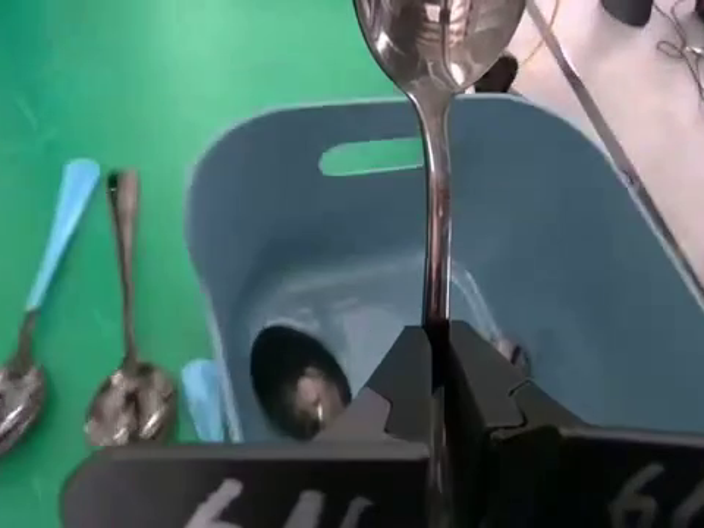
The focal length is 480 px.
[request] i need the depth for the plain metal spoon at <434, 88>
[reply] 11cm.
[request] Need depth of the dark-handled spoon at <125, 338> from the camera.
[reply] 25cm.
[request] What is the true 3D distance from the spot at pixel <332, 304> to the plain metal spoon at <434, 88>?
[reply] 18cm.
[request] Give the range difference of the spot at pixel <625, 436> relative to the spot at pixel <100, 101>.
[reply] -28cm.
